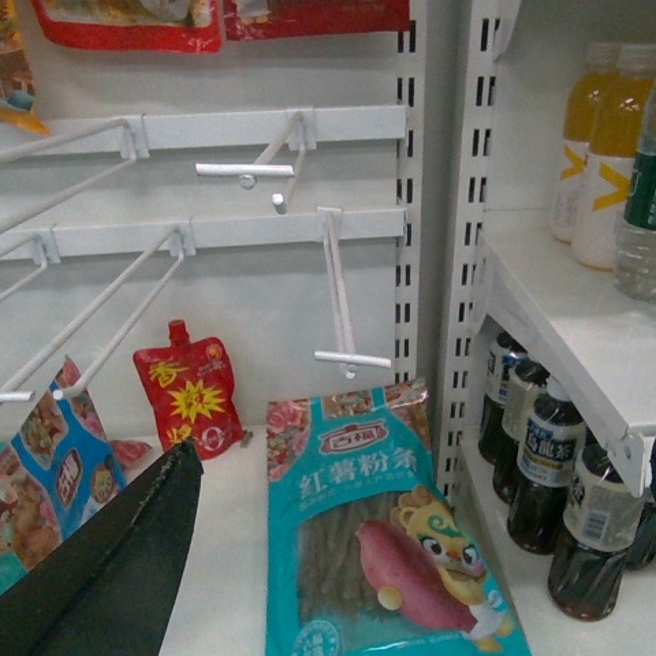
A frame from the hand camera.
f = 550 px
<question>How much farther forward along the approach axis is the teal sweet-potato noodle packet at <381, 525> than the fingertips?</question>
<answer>around 26.4 cm</answer>
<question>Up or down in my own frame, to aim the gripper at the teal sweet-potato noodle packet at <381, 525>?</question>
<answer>down</answer>
